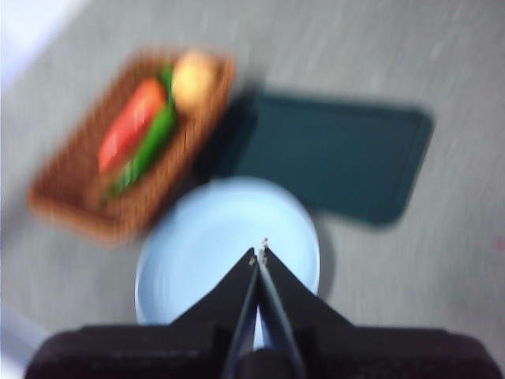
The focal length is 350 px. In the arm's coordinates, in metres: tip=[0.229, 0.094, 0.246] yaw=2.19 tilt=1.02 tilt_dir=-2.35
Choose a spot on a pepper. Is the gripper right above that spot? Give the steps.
Pepper: pixel (145, 150)
Where the gripper would land: (328, 377)
Gap right in the picture ≈ -0.213 m
Gap up in the picture ≈ 0.275 m
Picture right, in the arm's axes = (cos(yaw), sin(yaw)) = (cos(2.19), sin(2.19)) = (-0.580, 0.814)
Picture up, in the arm's axes = (-sin(yaw), cos(yaw)) = (-0.814, -0.580)
Move = gap right × picture right + gap up × picture up = -0.213 × (-0.580, 0.814) + 0.275 × (-0.814, -0.580) = (-0.100, -0.333) m
New position = tip + move = (0.229, 0.094) + (-0.100, -0.333) = (0.129, -0.239) m
Length of the move = √((-0.100)² + (-0.333)²) = 0.348 m
Lined up (within 0.02 m)? 0.348 ≥ 0.02, so no
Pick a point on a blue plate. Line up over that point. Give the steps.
Blue plate: pixel (212, 236)
Where the gripper would land: (328, 377)
Gap right in the picture ≈ -0.118 m
Gap up in the picture ≈ 0.149 m
Picture right, in the arm's axes = (cos(yaw), sin(yaw)) = (cos(2.19), sin(2.19)) = (-0.580, 0.814)
Picture up, in the arm's axes = (-sin(yaw), cos(yaw)) = (-0.814, -0.580)
Move = gap right × picture right + gap up × picture up = -0.118 × (-0.580, 0.814) + 0.149 × (-0.814, -0.580) = (-0.053, -0.182) m
New position = tip + move = (0.229, 0.094) + (-0.053, -0.182) = (0.176, -0.088) m
Length of the move = √((-0.053)² + (-0.182)²) = 0.190 m
Already lined up (within 0.02 m)? 0.190 ≥ 0.02, so no
